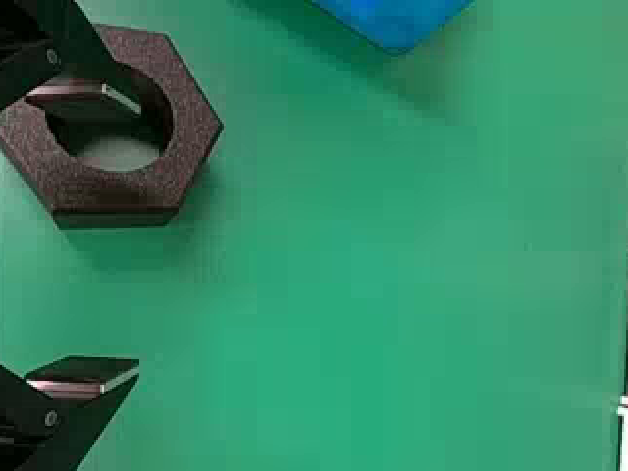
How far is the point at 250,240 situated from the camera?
26.1 centimetres

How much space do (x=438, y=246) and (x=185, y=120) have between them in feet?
0.675

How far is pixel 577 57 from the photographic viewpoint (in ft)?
1.437

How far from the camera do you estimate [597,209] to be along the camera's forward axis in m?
0.426

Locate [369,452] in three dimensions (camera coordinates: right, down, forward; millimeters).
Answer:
(38, 149, 286)

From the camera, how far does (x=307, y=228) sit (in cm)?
27.9

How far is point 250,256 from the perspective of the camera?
260mm

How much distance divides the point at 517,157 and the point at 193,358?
12.55 inches

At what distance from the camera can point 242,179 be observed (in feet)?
0.863

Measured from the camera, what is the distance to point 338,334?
0.918 feet

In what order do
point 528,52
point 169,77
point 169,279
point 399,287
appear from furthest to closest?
point 528,52 > point 399,287 > point 169,279 > point 169,77

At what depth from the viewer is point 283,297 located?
0.266 metres

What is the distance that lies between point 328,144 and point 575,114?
0.298 meters

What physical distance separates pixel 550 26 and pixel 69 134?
44.9cm

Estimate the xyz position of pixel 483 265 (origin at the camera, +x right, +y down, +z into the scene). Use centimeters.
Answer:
(14.0, 2.5, 34.5)

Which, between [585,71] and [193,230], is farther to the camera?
[585,71]

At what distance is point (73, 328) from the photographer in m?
0.215

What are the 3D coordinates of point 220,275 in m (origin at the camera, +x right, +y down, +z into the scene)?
(-0.054, 0.024, 0.251)

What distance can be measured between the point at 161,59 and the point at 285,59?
96 millimetres

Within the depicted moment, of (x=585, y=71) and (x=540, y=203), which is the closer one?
(x=540, y=203)

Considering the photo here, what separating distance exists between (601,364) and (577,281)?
86 mm

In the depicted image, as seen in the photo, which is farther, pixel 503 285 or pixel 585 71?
pixel 585 71

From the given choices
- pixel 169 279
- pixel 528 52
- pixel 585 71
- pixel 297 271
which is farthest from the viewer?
pixel 585 71
